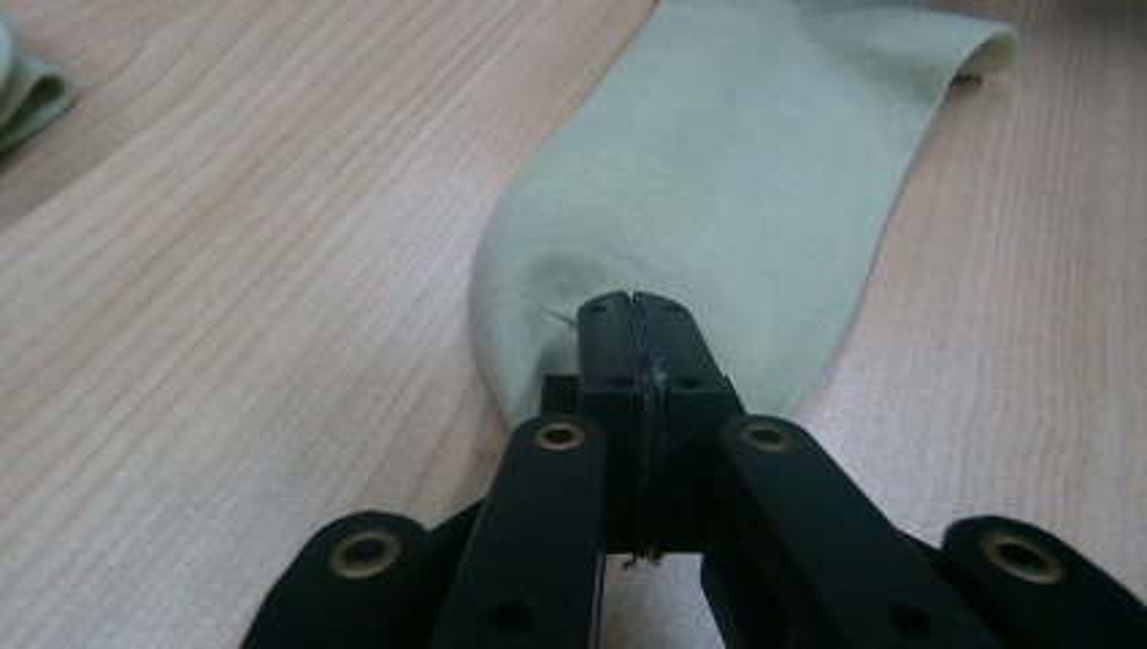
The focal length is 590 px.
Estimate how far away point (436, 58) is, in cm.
15.6
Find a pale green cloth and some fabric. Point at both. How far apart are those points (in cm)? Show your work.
Pale green cloth: pixel (36, 95), depth ≈ 13.3 cm
Fabric: pixel (707, 193), depth ≈ 12.3 cm
Difference across the image ≈ 15.2 cm
Depth difference = 13.3 - 12.3 = 1.0 cm
Distance = sqrt(difference across the image^2 + depth difference^2) = sqrt(15.2^2 + 1.0^2) = 15.2 cm
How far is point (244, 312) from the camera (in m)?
0.115
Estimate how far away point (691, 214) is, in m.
0.117
